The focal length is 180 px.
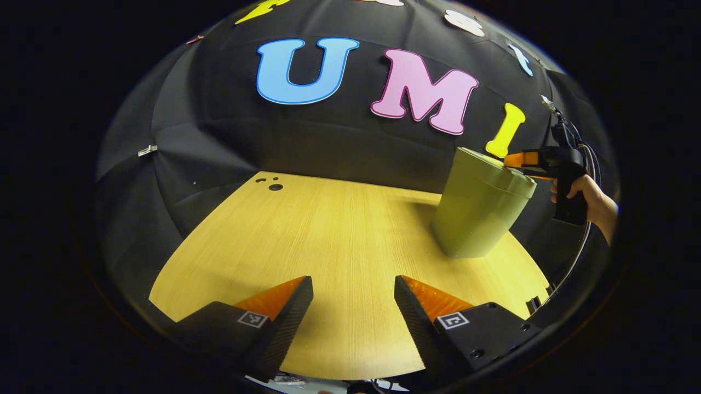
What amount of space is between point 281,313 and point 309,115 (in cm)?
59.5

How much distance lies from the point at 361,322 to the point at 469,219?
0.329m

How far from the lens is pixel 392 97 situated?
0.455 metres

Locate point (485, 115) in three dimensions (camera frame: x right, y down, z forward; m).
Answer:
(0.520, -0.379, 0.442)

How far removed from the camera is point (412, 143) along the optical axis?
22.34 inches

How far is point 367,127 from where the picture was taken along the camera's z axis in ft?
1.770

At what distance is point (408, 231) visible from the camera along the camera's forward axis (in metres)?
0.516

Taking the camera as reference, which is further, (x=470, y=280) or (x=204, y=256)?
(x=470, y=280)

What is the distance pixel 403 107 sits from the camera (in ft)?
1.561

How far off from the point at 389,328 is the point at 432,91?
0.718 meters

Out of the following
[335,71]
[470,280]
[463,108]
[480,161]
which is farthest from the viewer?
[463,108]

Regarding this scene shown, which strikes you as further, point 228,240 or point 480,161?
point 228,240

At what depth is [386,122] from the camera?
52.0 cm

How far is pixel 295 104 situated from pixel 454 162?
0.528 metres

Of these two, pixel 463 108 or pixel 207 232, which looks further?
pixel 463 108

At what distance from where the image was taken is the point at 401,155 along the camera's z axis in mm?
612

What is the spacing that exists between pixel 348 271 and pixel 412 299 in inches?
10.39

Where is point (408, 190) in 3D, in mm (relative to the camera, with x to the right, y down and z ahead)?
(279, -67, 800)

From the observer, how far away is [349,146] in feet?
1.950

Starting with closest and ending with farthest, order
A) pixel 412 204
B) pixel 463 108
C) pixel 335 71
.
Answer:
pixel 335 71 < pixel 463 108 < pixel 412 204

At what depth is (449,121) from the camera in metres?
0.482

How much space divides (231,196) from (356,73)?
0.635 m

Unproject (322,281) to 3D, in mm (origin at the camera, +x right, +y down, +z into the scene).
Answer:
(-54, 178, 312)
